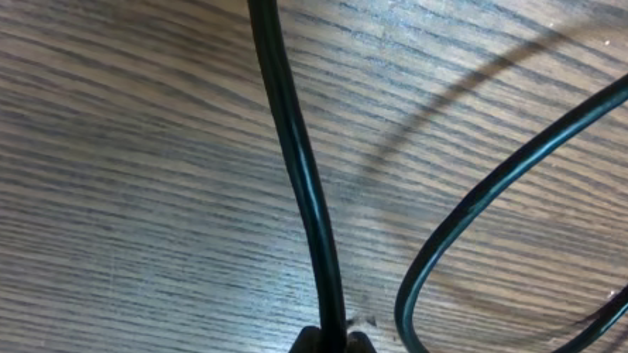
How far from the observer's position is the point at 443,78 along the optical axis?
0.132 meters

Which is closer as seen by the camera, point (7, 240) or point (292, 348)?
point (292, 348)

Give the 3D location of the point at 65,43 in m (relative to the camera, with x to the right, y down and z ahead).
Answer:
(-0.065, -0.035, 0.125)

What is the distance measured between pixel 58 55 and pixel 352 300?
0.114 metres

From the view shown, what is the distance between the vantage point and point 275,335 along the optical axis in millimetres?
161

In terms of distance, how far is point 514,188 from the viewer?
0.476 ft

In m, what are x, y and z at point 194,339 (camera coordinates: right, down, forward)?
(-0.041, 0.057, 0.160)

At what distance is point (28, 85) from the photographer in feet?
0.421

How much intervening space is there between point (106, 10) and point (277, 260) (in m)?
0.086

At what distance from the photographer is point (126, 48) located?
0.126 m

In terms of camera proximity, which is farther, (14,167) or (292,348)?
(14,167)

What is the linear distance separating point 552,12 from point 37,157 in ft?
0.500

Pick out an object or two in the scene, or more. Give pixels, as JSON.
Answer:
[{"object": "thin black cable", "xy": [298, 147]}]

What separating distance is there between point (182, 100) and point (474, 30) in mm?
84

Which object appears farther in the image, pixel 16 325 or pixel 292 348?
pixel 16 325

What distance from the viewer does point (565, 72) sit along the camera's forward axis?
13.3 cm

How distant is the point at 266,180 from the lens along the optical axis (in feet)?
0.461

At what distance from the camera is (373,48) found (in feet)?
0.422
